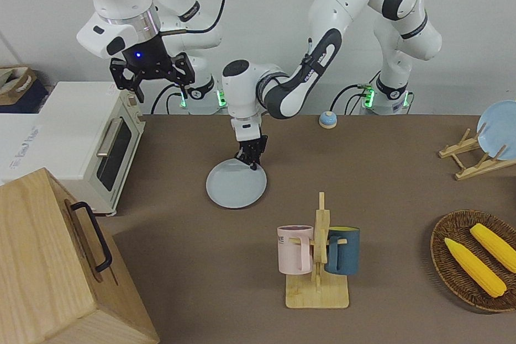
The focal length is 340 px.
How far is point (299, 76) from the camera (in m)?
0.821
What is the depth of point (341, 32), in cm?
83.9
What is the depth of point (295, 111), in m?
0.859
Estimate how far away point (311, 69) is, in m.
0.823
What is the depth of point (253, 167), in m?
1.086
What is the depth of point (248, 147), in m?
1.013
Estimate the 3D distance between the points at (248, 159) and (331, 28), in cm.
45.7
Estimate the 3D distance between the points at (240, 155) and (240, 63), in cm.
27.4
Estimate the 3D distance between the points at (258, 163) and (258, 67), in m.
0.331
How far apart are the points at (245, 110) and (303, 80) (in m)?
0.177
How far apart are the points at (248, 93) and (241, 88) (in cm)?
2.4
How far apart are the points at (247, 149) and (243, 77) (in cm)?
24.2
